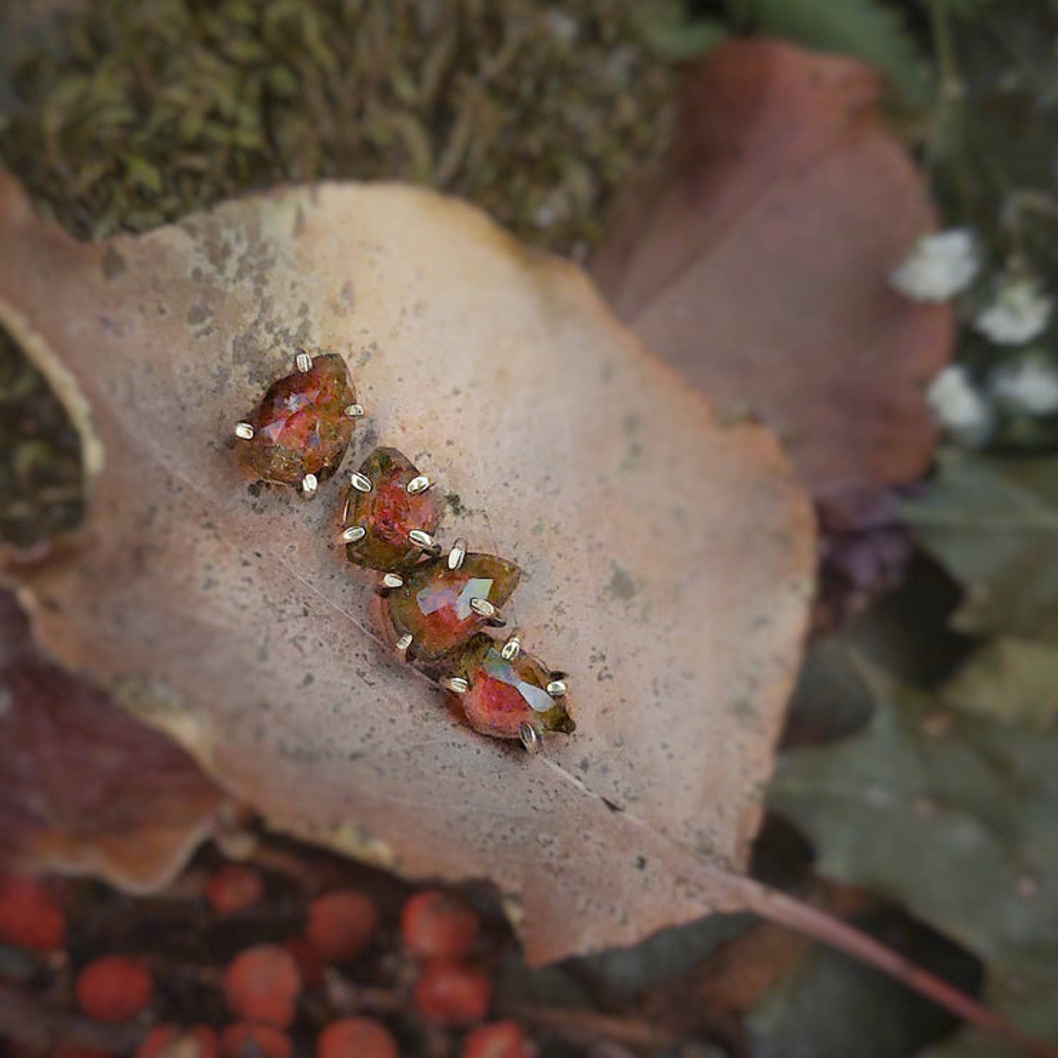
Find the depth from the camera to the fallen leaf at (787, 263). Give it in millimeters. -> 142 millimeters
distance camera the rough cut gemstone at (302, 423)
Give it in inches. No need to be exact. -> 4 inches
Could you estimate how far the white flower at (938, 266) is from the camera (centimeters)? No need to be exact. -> 14 centimeters
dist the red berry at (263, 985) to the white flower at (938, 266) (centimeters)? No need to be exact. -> 8 centimeters
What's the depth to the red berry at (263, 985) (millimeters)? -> 130 millimeters
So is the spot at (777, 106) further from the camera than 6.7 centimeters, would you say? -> Yes
